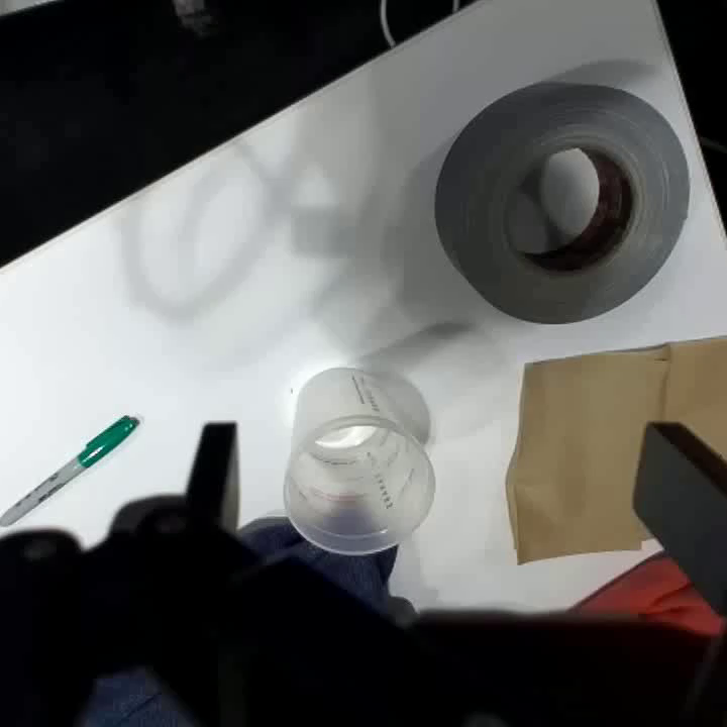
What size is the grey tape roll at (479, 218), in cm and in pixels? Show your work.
Physical size ≈ 16.7 cm
Edge pixels: (479, 113), (647, 282)
Size in the image = √((647 - 479)² + (282 - 113)²) = 238 px
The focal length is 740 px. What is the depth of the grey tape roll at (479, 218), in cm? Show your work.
Depth = focal length · physical size / size in the image = 740 · 16.7 / 238 = 51.9 cm
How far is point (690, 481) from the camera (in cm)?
13.8
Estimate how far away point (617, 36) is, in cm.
47.7
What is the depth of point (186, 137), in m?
1.260
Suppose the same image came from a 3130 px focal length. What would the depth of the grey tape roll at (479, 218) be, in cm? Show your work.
Depth = focal length · physical size / size in the image = 3130 · 16.7 / 238 = 219.6 cm
